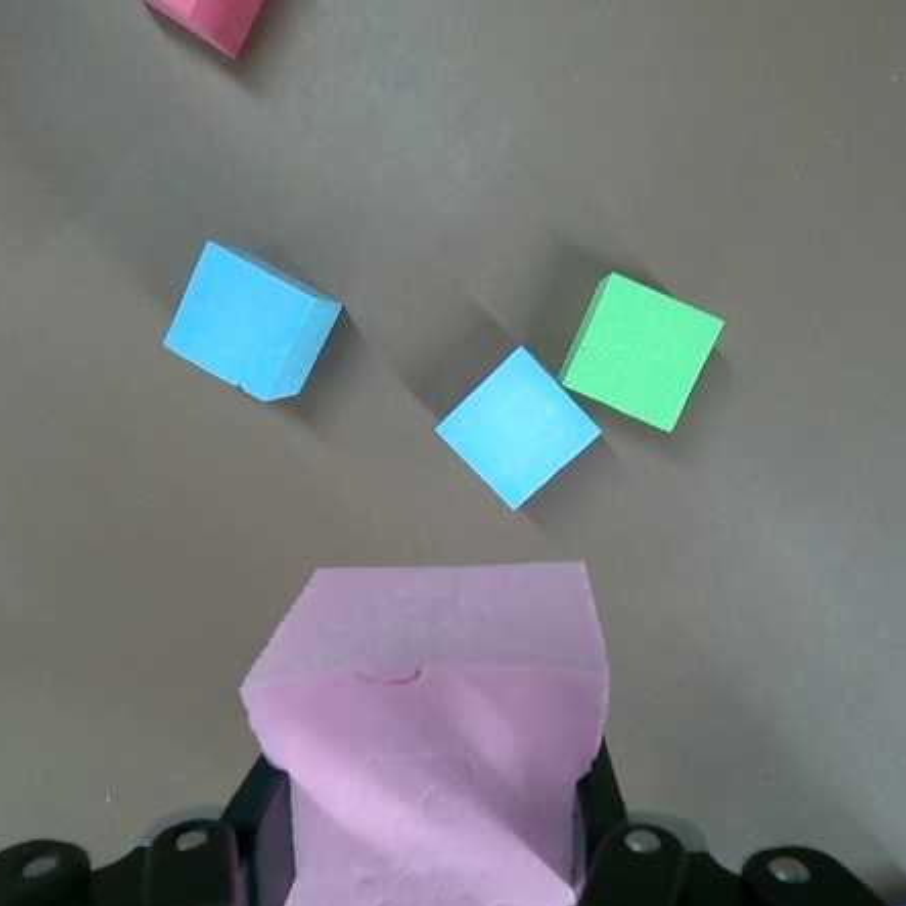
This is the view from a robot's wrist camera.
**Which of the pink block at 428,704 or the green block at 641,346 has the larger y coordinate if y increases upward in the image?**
the green block

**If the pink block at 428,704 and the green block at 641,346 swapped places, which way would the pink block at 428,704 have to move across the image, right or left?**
right

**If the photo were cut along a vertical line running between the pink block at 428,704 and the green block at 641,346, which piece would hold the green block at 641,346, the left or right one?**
right

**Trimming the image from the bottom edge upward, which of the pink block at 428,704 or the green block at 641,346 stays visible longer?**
the green block

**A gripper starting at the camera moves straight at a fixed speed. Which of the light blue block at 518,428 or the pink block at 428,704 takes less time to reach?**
the pink block

